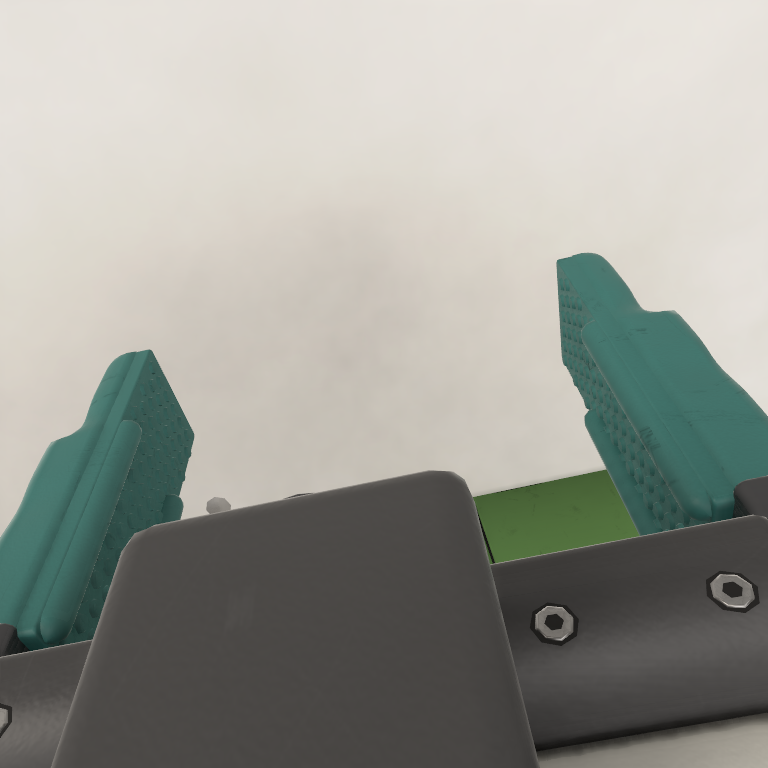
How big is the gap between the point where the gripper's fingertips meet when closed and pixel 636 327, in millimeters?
65

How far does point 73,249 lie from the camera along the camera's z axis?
27.6 centimetres

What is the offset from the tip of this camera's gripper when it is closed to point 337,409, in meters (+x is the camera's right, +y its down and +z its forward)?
(-0.020, 0.021, 0.193)

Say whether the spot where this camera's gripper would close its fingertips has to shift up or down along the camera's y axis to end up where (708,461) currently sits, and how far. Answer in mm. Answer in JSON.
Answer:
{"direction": "down", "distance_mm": 18}

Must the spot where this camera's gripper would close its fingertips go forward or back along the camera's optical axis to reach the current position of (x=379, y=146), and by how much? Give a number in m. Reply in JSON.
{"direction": "forward", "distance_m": 0.110}

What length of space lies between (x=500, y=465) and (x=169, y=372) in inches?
7.90

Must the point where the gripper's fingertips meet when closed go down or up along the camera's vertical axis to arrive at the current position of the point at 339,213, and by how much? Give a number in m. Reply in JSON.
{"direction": "up", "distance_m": 0.067}

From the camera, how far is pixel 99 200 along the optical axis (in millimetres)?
265

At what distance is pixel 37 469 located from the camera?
12.3 centimetres

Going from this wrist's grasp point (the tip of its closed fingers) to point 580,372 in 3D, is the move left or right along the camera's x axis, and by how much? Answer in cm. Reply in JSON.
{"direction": "right", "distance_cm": 4.8}

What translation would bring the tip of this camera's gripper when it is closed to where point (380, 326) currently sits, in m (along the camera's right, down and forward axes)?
(0.003, -0.021, 0.165)

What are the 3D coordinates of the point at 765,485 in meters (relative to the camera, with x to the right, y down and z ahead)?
(0.049, 0.013, 0.084)

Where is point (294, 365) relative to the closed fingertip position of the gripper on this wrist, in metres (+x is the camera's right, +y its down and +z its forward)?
(-0.040, -0.002, 0.171)

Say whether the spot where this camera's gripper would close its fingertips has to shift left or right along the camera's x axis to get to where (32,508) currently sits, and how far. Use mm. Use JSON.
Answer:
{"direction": "left", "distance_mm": 56}

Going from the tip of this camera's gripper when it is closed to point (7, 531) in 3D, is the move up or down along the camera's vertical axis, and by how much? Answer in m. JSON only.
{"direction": "down", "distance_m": 0.032}

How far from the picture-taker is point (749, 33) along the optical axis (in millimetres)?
262

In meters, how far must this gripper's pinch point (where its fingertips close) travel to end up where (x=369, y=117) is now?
0.142

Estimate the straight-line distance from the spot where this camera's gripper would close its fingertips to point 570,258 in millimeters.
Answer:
53

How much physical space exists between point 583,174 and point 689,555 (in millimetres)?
253

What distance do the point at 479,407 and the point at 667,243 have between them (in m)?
0.127
